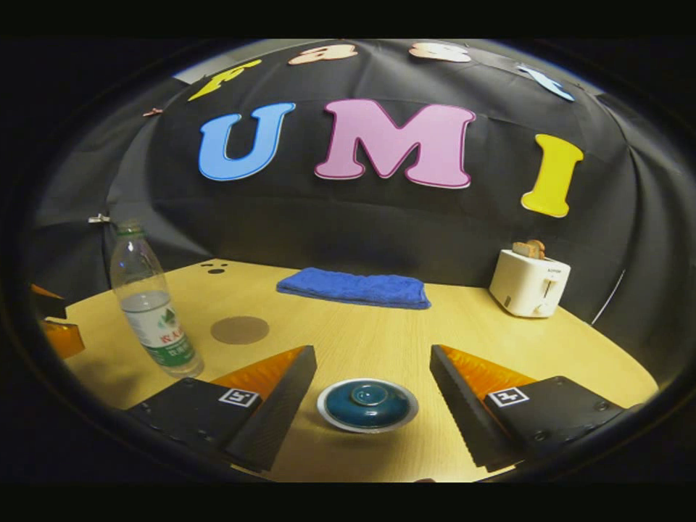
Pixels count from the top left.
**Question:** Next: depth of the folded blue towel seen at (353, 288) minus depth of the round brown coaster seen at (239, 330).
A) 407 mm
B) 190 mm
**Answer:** B)

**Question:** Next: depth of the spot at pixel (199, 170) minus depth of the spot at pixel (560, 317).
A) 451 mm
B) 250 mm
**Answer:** B)

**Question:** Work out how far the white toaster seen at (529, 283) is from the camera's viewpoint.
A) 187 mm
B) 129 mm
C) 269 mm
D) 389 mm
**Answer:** D)

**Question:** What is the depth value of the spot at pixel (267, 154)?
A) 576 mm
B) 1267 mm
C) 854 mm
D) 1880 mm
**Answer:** A)

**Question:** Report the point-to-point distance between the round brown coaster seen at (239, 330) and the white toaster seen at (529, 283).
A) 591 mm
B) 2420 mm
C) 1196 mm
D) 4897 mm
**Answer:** A)

